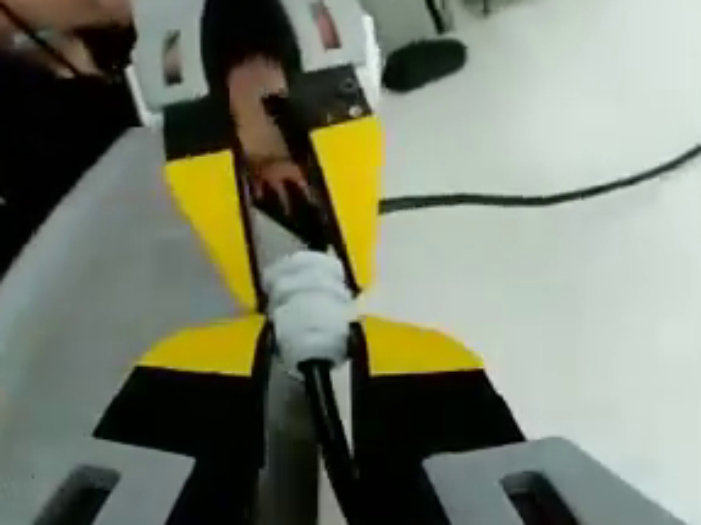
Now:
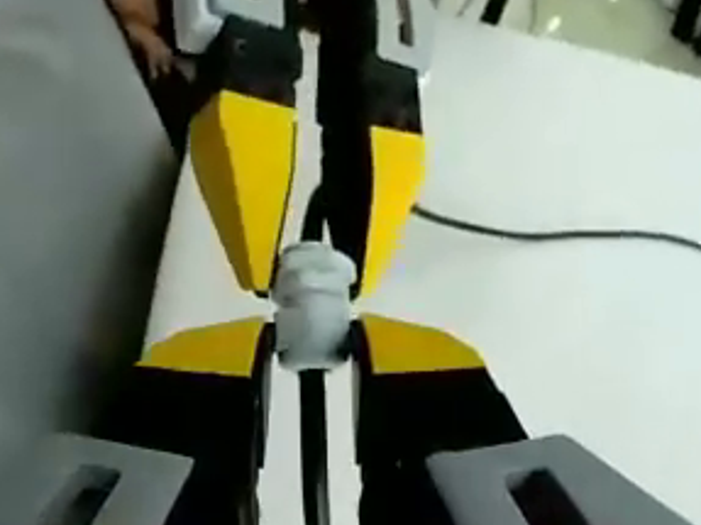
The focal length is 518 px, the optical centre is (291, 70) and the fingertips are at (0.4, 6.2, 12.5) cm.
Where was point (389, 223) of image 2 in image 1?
[361, 210]
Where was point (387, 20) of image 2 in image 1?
[308, 39]
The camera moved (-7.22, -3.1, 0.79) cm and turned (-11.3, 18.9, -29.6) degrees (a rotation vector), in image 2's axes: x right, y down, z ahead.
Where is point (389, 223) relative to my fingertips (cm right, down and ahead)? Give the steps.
Match in image 1: (361, 210)
Lens distortion: small
Corrected for the turn = (361, 210) rotated by (11.3, -18.9, 29.6) degrees = (143, 83)
Disparity in x = 143 − 389 = -246 px
Pixels from centre = 143 − 291 = -148 px
Depth = (focal length × move right − pixels from centre × move ahead) / disparity = (518 × (-7.22) − (-148) × 0.79) / (-246) = (-3739.96 − (-116.92)) / (-246) = -3623.04 / (-246) = 14.7 cm
Right of the camera ≈ 2.9 cm
Down from the camera ≈ 4.5 cm
Offset = (right, down, depth) − fingertips = (2.9, 4.5, 14.7) − (0.4, 6.2, 12.5) = (2.5, -1.7, 2.2) cm
Between the fingers? no
